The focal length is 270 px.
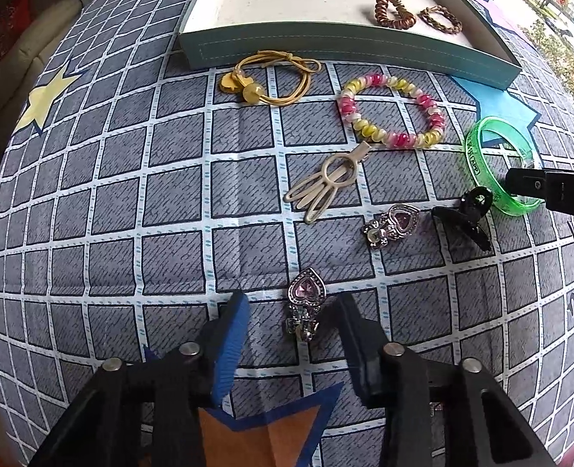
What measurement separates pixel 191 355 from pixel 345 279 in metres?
0.08

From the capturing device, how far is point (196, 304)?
127 mm

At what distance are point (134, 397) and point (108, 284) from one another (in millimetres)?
91

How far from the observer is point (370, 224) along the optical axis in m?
0.13

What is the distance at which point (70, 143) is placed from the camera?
0.15 m

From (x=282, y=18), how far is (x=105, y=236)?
0.22m

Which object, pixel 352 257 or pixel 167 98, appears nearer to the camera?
pixel 352 257

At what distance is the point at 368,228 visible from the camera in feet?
0.44

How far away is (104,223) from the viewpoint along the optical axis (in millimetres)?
138

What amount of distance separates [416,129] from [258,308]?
0.15 meters

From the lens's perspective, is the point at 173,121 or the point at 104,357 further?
the point at 173,121

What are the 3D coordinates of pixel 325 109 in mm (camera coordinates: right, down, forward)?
(24, -78, 153)

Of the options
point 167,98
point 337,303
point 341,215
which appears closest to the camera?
point 337,303

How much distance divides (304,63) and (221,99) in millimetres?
62

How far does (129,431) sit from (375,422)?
0.388 ft

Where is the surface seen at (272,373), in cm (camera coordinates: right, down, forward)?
(-0.7, 6.9, 11.8)

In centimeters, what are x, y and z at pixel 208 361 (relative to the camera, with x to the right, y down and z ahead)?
(-2.5, 4.0, 7.4)

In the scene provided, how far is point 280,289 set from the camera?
0.13m

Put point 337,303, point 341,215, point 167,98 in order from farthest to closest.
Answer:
1. point 167,98
2. point 341,215
3. point 337,303

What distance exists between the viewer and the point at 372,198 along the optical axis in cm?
13.9

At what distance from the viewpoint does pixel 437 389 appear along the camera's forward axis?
6.2cm

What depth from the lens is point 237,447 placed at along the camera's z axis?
10.8cm

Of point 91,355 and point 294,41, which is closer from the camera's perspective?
point 91,355
